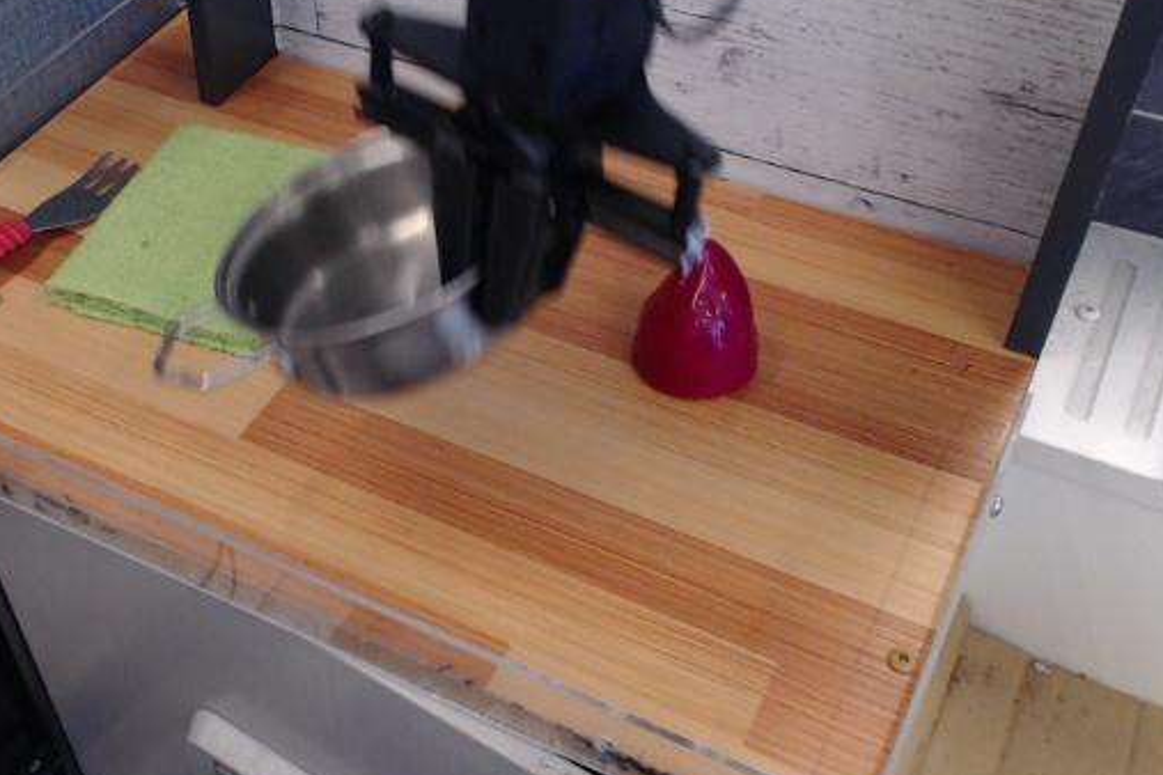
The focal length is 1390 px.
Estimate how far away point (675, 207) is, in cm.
32.5
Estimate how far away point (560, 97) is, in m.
0.32
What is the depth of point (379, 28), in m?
0.35
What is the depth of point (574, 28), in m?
0.32
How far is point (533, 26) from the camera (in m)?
0.31
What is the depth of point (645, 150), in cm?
31.6
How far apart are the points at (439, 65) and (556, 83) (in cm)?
3.3
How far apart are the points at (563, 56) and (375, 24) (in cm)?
5.9
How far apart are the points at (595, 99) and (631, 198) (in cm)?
2.5
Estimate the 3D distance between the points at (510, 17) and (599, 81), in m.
0.03
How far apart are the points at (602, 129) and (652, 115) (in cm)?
1.5
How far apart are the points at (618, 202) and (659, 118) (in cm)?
2.2
